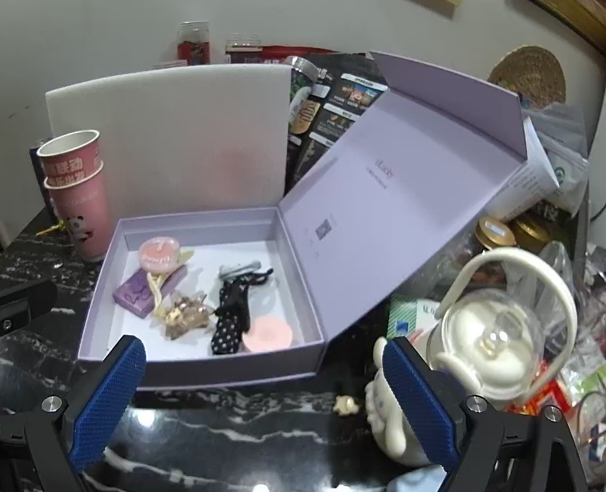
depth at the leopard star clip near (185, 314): 29 centimetres.
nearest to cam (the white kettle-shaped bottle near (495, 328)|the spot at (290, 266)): The white kettle-shaped bottle near (495, 328).
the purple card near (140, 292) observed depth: 32 centimetres.
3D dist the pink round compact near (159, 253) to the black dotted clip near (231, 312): 11 centimetres.
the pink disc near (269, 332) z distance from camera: 30 centimetres.
